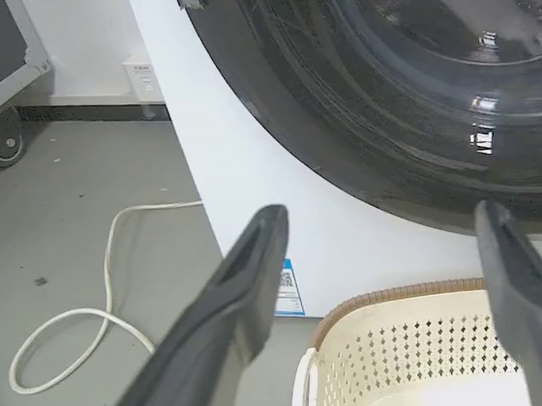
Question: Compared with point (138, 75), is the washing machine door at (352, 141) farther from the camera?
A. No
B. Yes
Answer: A

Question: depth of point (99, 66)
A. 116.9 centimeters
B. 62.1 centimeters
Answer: A

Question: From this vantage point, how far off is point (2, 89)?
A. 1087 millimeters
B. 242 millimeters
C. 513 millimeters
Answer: A

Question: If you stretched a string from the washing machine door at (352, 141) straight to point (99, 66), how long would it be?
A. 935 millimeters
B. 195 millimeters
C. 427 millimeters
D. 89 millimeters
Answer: A

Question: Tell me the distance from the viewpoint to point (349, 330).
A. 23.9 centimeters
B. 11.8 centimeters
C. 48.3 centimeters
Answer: C

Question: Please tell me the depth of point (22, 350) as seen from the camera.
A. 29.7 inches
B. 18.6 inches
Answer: A

